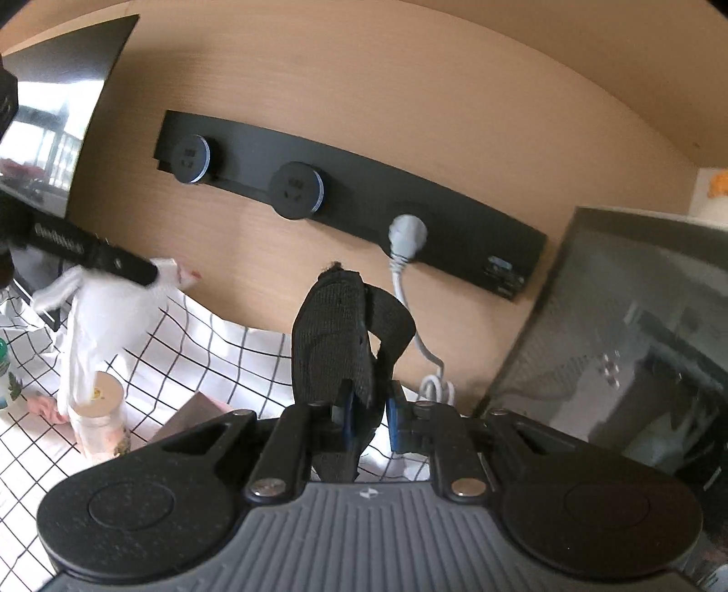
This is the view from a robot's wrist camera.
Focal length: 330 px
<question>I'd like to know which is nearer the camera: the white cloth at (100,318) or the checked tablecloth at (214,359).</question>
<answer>That's the white cloth.</answer>
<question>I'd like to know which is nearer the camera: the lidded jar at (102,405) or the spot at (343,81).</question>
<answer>That's the lidded jar at (102,405).</answer>
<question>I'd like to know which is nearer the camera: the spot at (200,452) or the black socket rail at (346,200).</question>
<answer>That's the spot at (200,452).</answer>
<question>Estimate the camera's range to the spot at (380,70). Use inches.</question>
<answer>It's roughly 12.2 in from the lens.</answer>
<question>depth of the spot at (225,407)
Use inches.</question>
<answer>It's roughly 15.1 in from the lens.</answer>
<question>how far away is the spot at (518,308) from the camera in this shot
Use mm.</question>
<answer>Roughly 360 mm.</answer>
